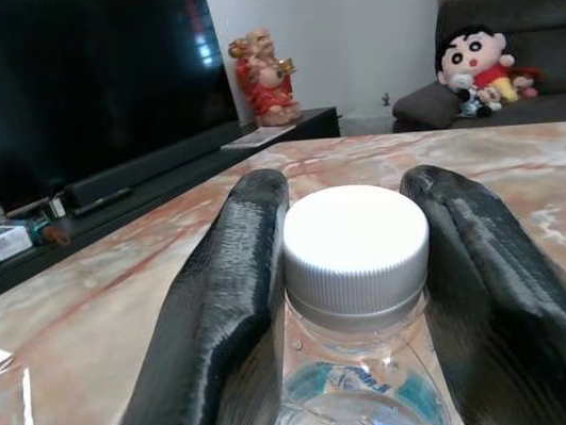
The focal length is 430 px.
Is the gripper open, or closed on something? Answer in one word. Closed
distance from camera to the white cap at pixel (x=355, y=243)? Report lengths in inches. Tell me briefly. 2.9 inches from the camera.
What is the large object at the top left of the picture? A black TV screen
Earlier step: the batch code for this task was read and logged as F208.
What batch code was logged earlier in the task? The batch code logged earlier was F208.
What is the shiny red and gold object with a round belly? A laughing Buddha figurine
